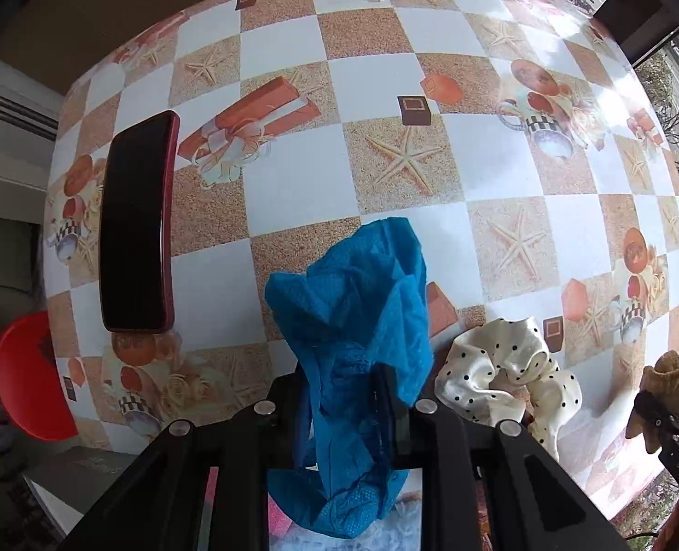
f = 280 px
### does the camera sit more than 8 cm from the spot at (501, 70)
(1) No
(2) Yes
2

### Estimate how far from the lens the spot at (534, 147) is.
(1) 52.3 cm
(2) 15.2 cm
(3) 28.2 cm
2

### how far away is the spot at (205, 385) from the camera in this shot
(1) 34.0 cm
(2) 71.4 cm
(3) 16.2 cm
3

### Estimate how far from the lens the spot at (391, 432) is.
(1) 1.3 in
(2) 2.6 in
2

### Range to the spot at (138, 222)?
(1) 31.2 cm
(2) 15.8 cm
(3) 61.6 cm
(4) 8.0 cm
2

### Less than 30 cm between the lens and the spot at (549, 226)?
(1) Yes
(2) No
1

